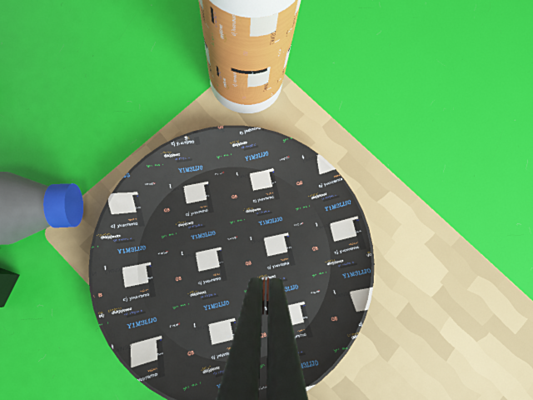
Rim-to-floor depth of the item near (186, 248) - 16 millimeters
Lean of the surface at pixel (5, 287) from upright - 0 deg
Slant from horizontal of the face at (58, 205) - 12 deg
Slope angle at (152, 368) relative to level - 32 deg
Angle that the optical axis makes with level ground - 76 deg
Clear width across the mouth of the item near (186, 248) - 196 millimeters
